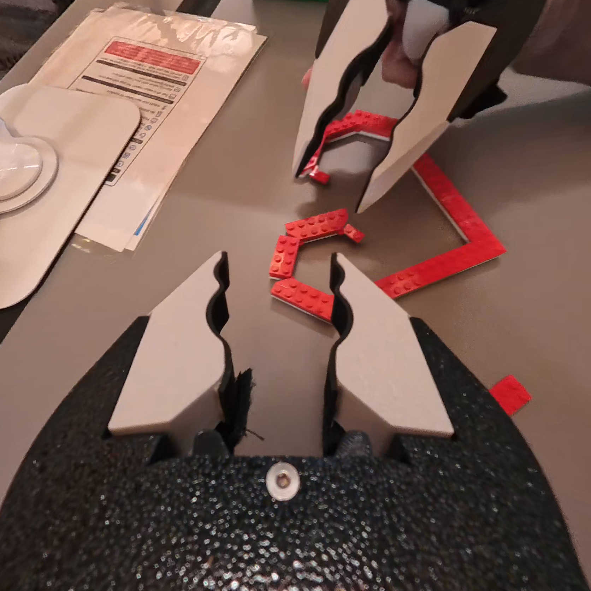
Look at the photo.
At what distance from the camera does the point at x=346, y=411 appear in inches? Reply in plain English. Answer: That's 2.9 inches.
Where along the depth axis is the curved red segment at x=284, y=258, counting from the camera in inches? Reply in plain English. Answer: That's 8.3 inches.
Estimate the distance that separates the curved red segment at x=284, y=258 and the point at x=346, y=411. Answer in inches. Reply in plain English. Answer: Best guess: 6.0 inches.
